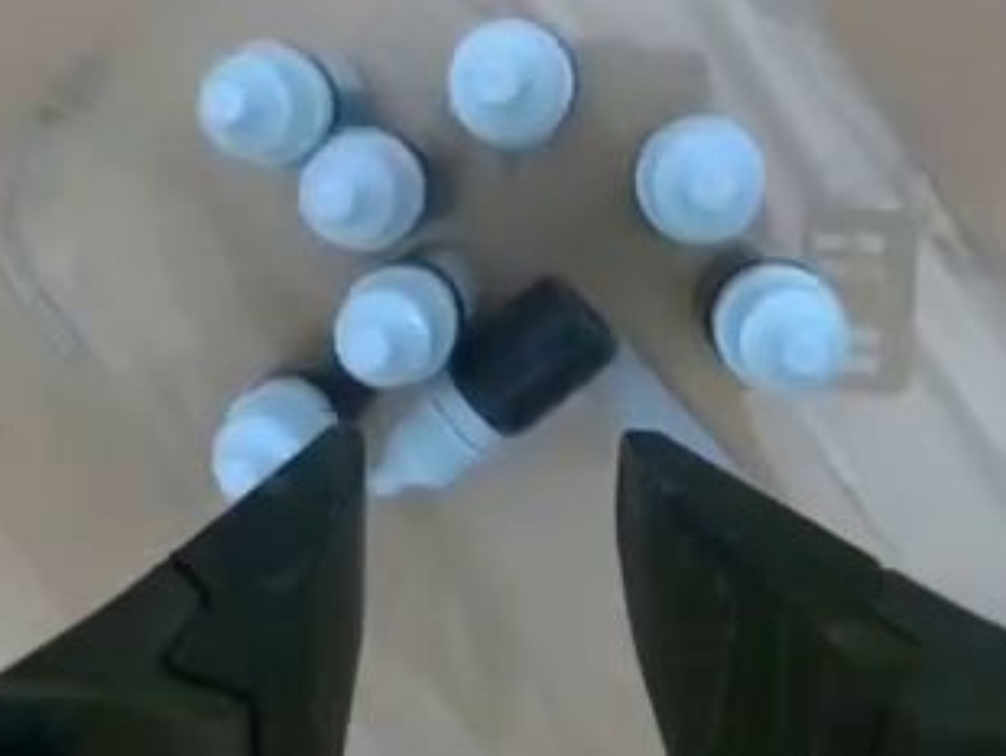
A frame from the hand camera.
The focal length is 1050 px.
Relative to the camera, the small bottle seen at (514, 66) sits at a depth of 141 mm.
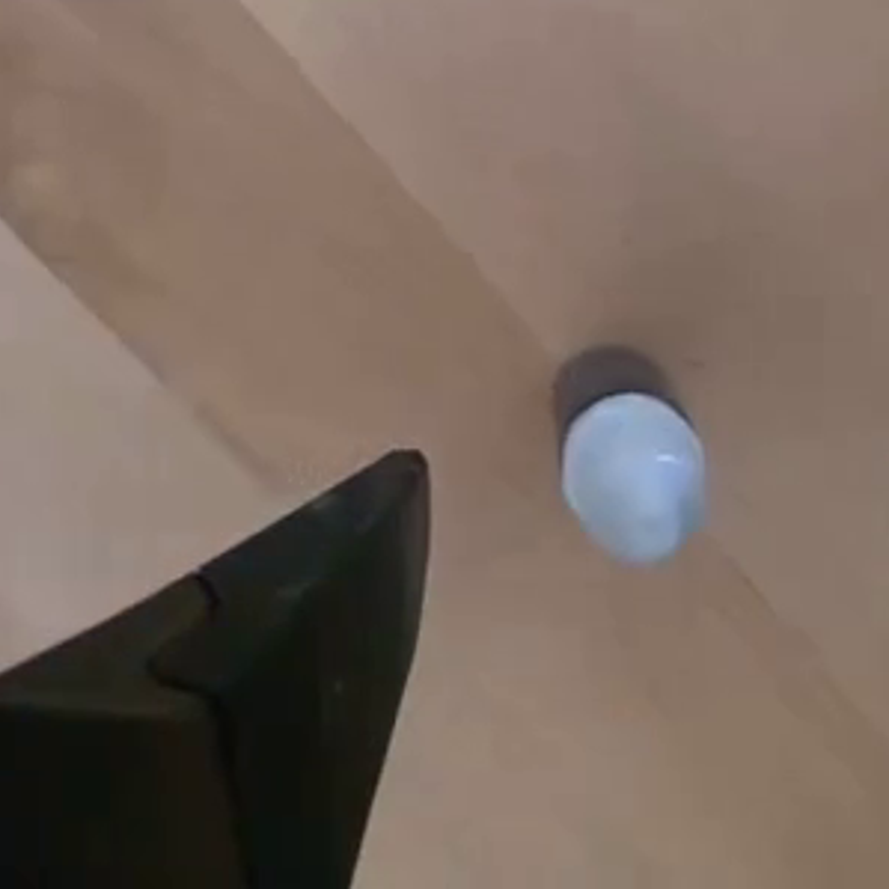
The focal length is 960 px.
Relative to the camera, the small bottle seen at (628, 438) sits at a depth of 126 mm.
